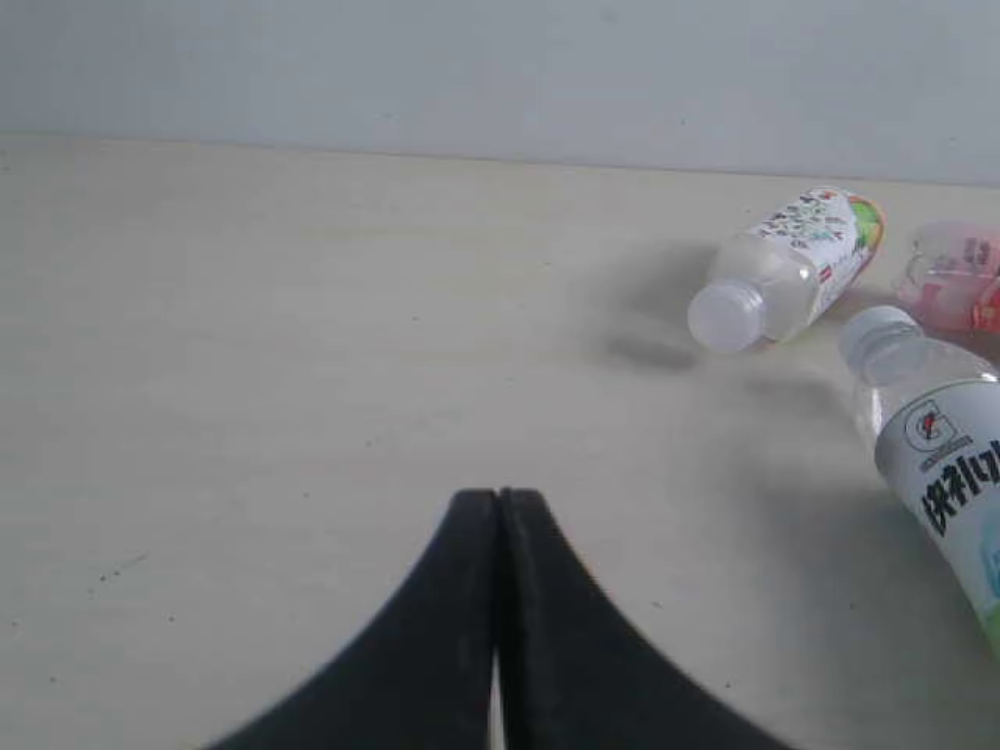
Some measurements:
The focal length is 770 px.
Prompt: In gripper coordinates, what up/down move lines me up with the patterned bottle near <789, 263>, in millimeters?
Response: down 43 mm

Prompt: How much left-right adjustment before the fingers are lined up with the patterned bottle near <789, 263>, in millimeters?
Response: right 167 mm

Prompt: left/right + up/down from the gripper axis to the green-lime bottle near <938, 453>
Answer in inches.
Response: right 7.2 in, then down 3.5 in

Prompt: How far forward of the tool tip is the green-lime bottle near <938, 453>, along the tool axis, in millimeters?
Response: 189 mm

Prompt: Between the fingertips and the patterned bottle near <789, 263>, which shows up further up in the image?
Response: the patterned bottle near <789, 263>

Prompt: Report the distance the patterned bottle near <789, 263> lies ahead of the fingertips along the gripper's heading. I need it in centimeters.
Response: 33.3 cm

